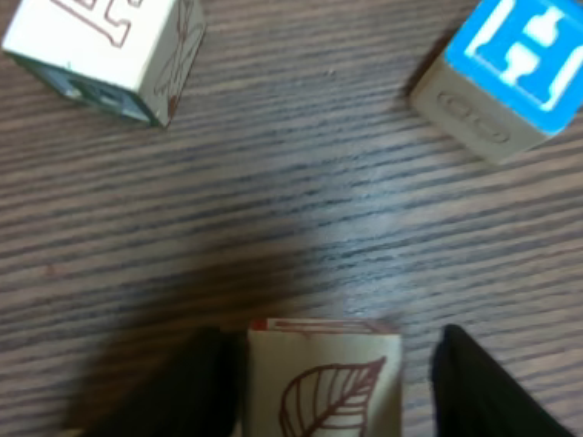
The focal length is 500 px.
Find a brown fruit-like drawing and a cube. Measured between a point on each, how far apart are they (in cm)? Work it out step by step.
Brown fruit-like drawing: at (323, 416), depth ≈ 9.0 cm
Cube: at (508, 82), depth ≈ 10.5 cm
Offset across the image ≈ 7.4 cm
Depth offset = 10.5 − 9.0 = 1.5 cm
Distance = √(offset across the image² + depth offset²) = √(7.4² + 1.5²) = 7.6 cm
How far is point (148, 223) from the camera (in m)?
0.125
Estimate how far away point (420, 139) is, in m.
0.135
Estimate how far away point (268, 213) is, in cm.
12.9
